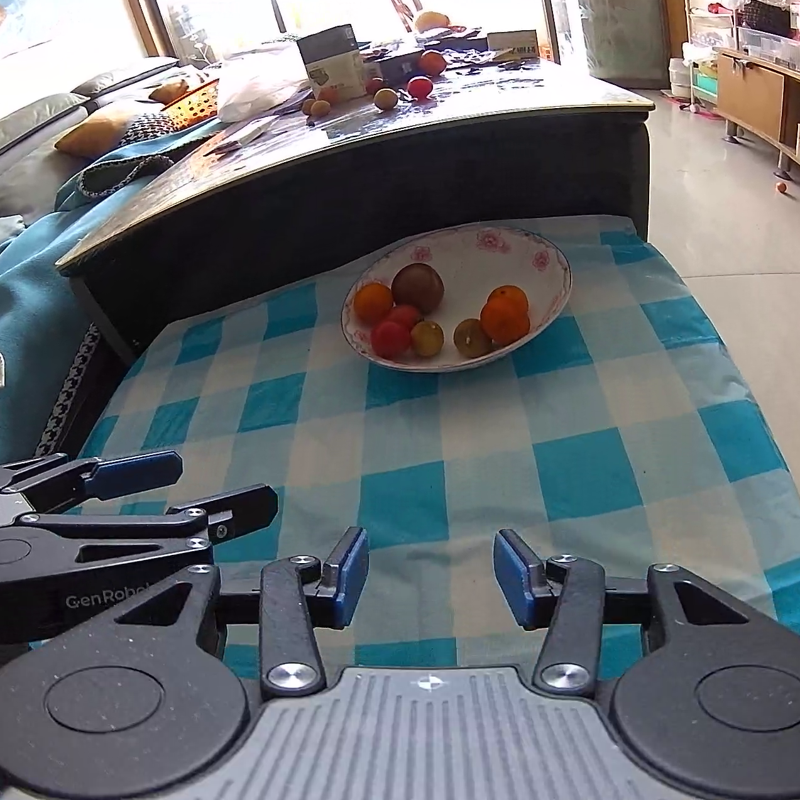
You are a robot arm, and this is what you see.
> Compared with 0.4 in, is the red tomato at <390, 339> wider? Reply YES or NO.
YES
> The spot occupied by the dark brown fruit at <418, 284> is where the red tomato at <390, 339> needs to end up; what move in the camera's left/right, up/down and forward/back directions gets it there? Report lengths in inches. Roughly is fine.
right: 1, up: 2, forward: 1
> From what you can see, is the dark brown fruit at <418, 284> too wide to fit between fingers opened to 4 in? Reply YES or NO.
NO
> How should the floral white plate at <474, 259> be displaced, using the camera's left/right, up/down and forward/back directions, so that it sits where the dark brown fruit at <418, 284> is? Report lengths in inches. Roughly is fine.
left: 2, down: 2, back: 2
